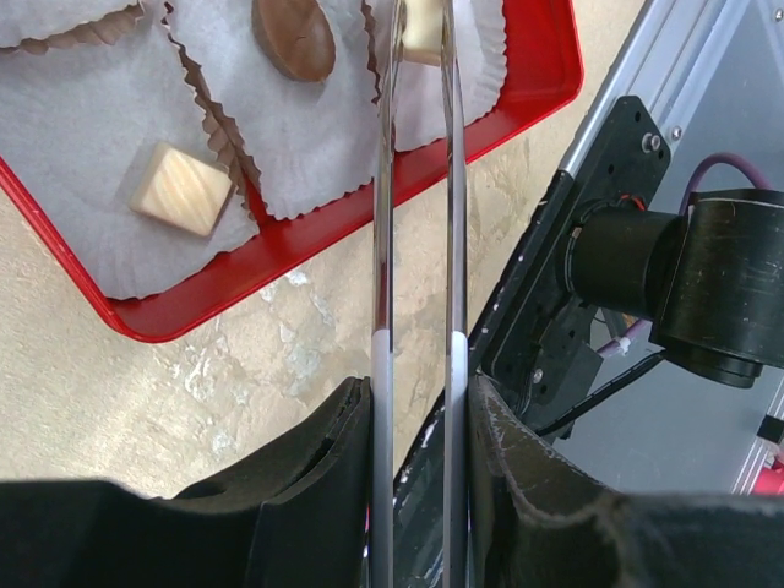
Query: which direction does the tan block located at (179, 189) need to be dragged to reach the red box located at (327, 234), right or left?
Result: right
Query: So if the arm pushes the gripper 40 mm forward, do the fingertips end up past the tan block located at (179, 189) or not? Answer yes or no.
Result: no
